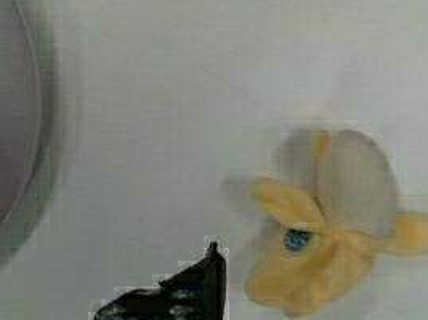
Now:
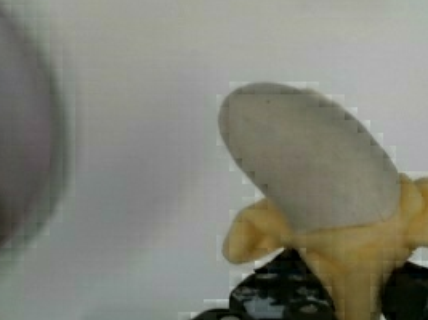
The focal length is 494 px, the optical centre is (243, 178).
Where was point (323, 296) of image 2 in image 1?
on the gripper
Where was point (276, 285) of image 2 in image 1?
on the gripper
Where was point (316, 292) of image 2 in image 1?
on the gripper
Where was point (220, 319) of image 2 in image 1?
on the gripper
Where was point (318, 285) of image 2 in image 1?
on the gripper
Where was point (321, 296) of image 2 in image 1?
on the gripper
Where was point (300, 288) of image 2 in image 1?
on the gripper
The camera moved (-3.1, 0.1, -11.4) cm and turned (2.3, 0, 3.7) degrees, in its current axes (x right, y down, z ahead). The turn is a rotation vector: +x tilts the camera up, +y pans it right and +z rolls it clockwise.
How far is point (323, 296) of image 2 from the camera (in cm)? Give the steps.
In image 1: it moves with the camera, so can't triangulate
Depth by eye: about 12.7 cm
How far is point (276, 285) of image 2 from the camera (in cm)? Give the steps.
In image 1: it moves with the camera, so can't triangulate
Depth by eye: about 14.6 cm
